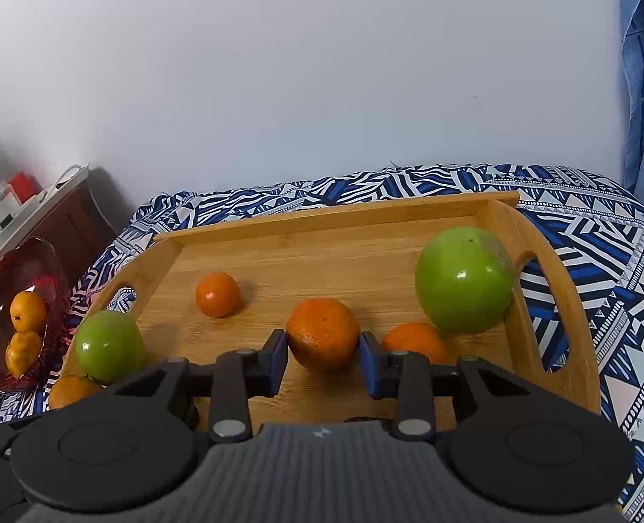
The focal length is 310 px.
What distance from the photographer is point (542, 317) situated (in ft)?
0.547

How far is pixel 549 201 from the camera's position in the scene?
0.846 ft

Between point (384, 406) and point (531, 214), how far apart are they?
225 mm

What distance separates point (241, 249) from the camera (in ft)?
0.956

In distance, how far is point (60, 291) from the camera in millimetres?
280

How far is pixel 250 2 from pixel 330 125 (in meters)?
0.206

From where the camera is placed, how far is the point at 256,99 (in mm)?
393

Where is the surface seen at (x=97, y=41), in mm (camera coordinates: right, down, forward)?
(-378, -370, 334)

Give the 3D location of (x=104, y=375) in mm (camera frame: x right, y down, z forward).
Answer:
(-147, 77, 168)

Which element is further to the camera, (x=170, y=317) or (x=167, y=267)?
(x=167, y=267)

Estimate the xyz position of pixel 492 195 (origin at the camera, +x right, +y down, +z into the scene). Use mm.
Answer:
(141, -55, 232)

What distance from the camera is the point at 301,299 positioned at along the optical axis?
0.222m

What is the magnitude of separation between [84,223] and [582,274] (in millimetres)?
725

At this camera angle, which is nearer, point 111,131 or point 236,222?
point 236,222

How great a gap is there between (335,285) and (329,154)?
0.265 meters

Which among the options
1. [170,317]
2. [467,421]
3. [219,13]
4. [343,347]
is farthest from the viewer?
[219,13]

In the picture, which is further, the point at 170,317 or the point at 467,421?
the point at 170,317

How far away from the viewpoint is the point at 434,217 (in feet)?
0.825

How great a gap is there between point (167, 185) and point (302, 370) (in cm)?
48.7

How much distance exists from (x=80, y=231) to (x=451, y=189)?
2.024ft

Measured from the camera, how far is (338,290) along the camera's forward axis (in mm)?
220

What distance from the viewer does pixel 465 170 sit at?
354 mm

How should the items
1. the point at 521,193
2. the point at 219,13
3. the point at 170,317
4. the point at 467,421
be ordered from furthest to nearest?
the point at 219,13
the point at 521,193
the point at 170,317
the point at 467,421
